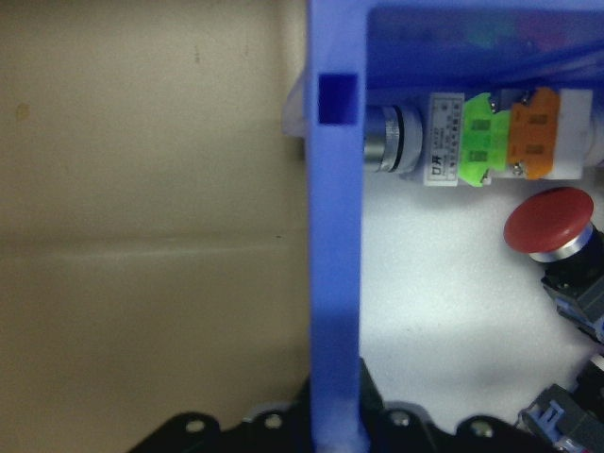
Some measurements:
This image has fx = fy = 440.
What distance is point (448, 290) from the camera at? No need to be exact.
Approx. 26 centimetres.

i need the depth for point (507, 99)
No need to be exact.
Approx. 21 centimetres.

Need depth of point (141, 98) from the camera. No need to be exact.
Approx. 24 centimetres.

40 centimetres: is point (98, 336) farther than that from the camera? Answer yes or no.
No.

